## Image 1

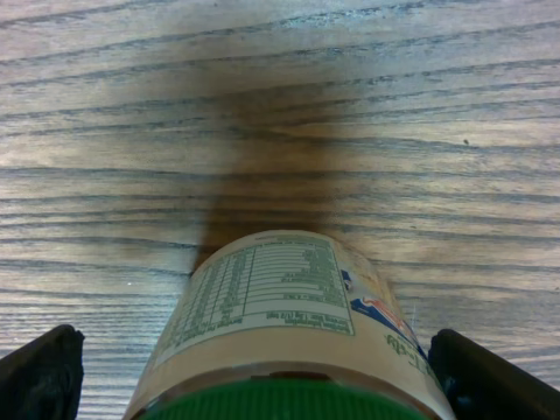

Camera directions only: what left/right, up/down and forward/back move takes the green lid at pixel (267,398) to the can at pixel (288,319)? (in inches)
Right 0.2 in; up 0.3 in; forward 0.5 in.
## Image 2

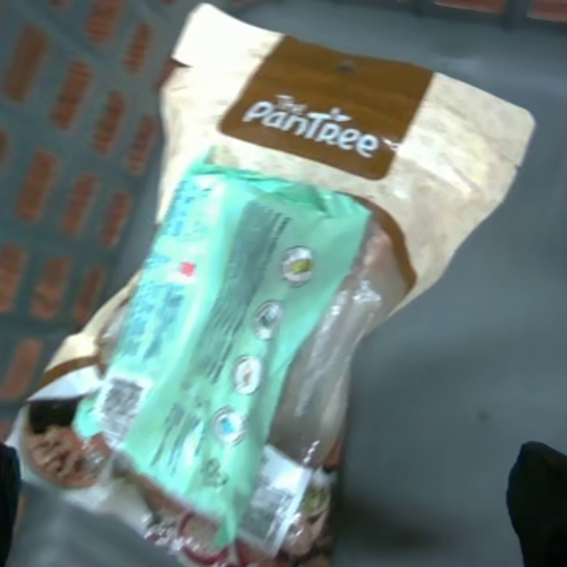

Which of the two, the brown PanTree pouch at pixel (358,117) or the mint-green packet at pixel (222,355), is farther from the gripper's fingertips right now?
The brown PanTree pouch.
